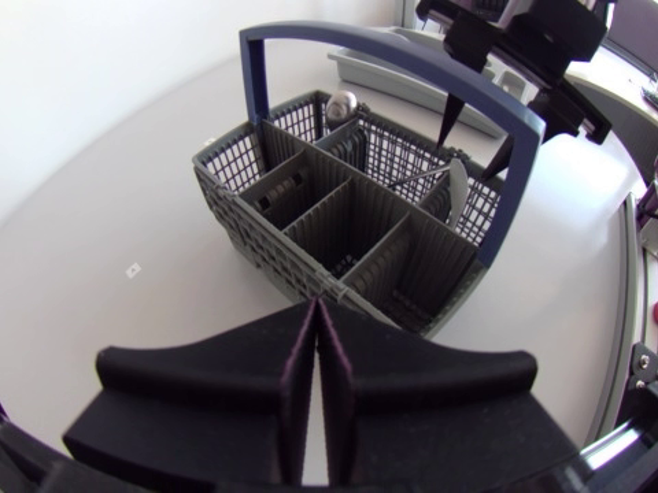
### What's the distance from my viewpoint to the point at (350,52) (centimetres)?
52.4

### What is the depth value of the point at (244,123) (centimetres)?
25.5

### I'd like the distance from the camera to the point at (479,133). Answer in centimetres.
43.8

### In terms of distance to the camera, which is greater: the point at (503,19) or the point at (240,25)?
point at (240,25)

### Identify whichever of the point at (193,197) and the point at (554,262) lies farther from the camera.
point at (193,197)

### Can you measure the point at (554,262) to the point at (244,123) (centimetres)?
37.0

